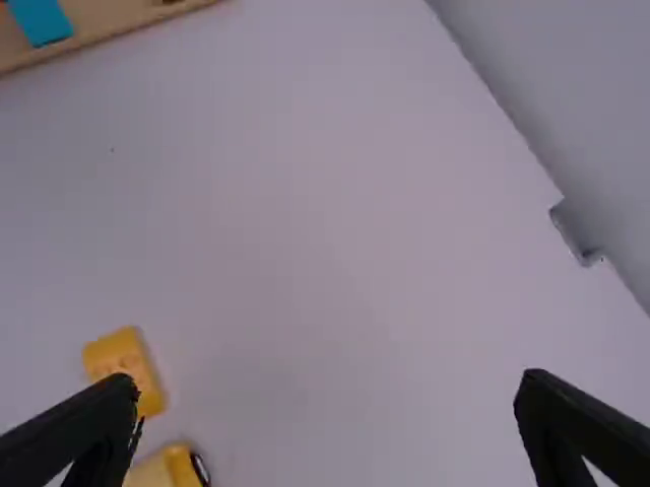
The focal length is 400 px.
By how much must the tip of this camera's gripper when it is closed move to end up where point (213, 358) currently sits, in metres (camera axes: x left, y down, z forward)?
(0.081, 0.044, 0.189)

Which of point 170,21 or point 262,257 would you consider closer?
point 262,257

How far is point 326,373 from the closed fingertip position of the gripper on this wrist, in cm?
21.3

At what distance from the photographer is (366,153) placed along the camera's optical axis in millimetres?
352

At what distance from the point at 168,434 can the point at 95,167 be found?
199 millimetres

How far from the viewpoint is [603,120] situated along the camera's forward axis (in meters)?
0.352

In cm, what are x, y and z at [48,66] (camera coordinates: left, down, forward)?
(21.5, -14.1, 30.5)

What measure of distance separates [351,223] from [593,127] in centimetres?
24.4

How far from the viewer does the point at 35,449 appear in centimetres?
6.3

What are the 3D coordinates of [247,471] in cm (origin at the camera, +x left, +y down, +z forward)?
(5.4, 15.3, 27.2)

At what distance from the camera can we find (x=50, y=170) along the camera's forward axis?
0.288m

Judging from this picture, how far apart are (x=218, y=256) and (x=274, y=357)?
8.7 centimetres

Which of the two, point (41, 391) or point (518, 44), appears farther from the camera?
point (518, 44)

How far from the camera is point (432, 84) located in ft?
1.272

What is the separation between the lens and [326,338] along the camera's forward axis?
305 millimetres

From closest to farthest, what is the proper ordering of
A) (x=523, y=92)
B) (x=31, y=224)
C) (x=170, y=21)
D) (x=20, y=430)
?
(x=20, y=430) < (x=31, y=224) < (x=170, y=21) < (x=523, y=92)

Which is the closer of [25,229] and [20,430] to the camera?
[20,430]

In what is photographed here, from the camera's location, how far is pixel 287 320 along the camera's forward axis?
0.990ft

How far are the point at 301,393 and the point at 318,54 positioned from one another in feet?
0.966

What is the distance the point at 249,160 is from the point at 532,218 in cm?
26.9

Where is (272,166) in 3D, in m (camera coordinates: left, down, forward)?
(0.044, -0.067, 0.328)

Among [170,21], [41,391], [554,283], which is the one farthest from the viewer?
[554,283]

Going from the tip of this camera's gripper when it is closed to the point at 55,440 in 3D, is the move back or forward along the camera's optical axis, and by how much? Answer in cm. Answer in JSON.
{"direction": "back", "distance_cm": 2.7}

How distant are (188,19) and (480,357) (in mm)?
382

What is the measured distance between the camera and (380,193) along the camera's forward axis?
345 millimetres

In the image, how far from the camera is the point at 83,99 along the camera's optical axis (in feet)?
1.002

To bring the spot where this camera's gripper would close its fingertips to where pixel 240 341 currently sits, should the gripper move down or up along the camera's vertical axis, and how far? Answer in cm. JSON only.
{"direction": "down", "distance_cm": 3.3}
